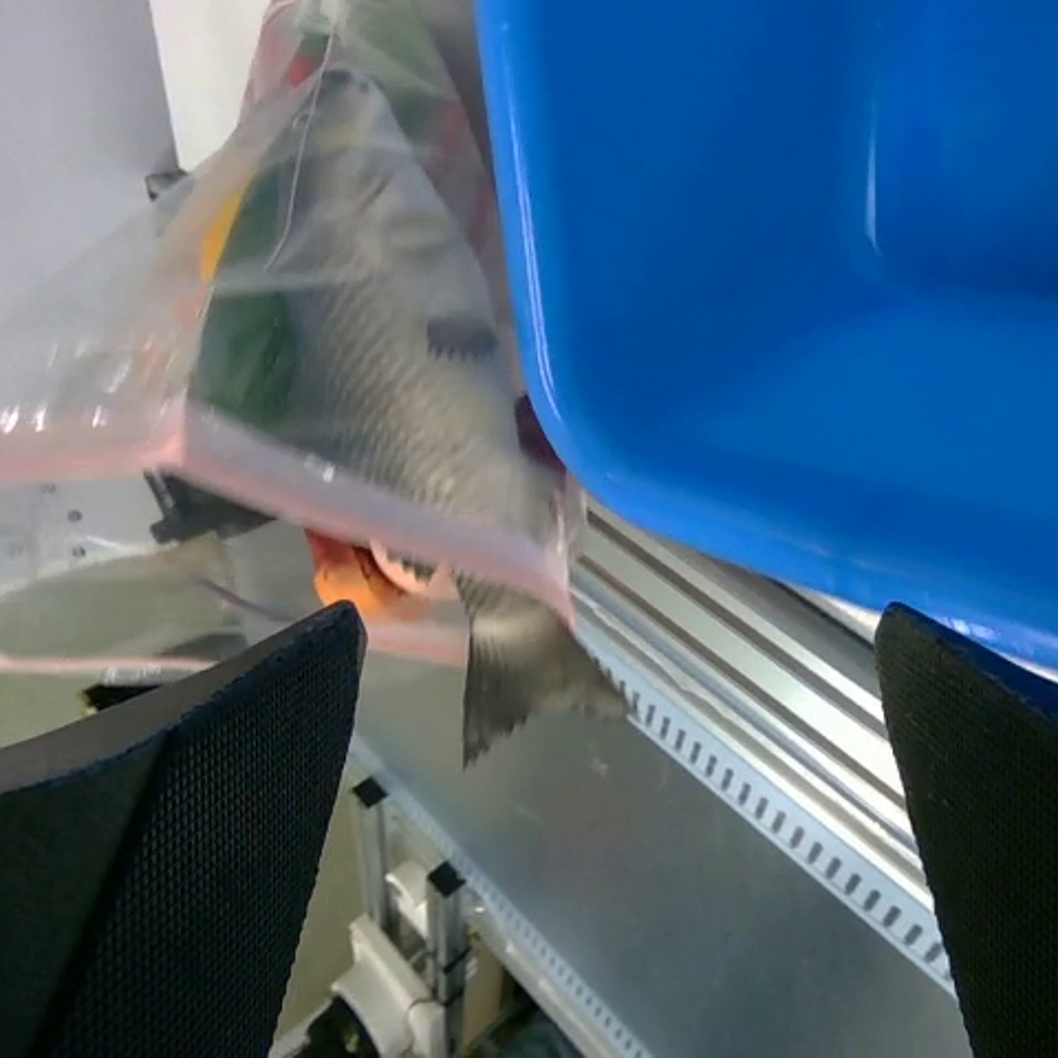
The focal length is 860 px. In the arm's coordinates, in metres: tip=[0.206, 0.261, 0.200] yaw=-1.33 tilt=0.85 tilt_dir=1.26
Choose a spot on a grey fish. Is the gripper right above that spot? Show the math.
Grey fish: at (402, 386)
Where the gripper would land: (912, 439)
Offset right in the picture ≈ -0.156 m
Offset up in the picture ≈ -0.009 m, after correcting for the viewing angle (in raw pixels, the point is above the landing spot)
Picture right, in the arm's axes = (cos(yaw), sin(yaw)) = (cos(-1.33), sin(-1.33)) = (0.238, -0.971)
Picture up, in the arm's axes = (-sin(yaw), cos(yaw)) = (0.971, 0.238)
Move = offset right × picture right + offset up × picture up = -0.156 × (0.238, -0.971) + (-0.009) × (0.971, 0.238) = (-0.046, 0.149) m
New position = tip + move = (0.206, 0.261) + (-0.046, 0.149) = (0.160, 0.410) m
Distance to move = √((-0.046)² + 0.149²) = 0.156 m
Lined up (within 0.02 m)? 0.156 ≥ 0.02, so no
